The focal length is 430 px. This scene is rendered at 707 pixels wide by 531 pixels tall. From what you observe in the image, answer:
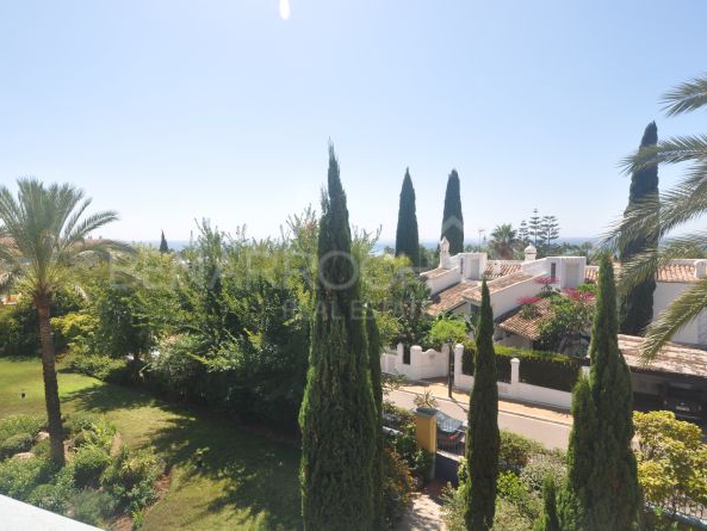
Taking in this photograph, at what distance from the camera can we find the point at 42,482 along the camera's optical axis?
954cm

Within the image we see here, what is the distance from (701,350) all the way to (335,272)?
17.8 metres

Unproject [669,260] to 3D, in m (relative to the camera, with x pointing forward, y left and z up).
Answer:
(7.65, -5.24, 0.08)

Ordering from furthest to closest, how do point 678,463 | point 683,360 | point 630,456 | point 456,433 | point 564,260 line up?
1. point 564,260
2. point 683,360
3. point 456,433
4. point 678,463
5. point 630,456

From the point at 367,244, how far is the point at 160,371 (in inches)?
386

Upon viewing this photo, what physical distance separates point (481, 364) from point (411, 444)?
388 centimetres

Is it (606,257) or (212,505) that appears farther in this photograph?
(212,505)

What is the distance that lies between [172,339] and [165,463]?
4.98 meters

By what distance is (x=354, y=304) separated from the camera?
7931 mm

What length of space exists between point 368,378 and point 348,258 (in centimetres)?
216

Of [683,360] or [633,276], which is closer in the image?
[633,276]

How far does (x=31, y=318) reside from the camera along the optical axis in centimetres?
2539

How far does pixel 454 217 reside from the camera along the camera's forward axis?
143ft

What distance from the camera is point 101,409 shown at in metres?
15.1

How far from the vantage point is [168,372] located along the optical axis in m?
14.9

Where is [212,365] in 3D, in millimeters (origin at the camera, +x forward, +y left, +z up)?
(12354, 4210, -2985)

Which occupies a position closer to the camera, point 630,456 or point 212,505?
point 630,456

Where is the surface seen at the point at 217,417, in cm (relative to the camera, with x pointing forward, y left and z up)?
(1486, 489, -542)

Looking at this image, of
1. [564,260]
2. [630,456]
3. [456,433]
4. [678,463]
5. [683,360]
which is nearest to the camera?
[630,456]

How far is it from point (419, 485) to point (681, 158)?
874 centimetres

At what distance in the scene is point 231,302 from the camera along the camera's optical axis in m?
12.6

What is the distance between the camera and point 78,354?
22.7 meters

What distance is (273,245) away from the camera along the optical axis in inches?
546
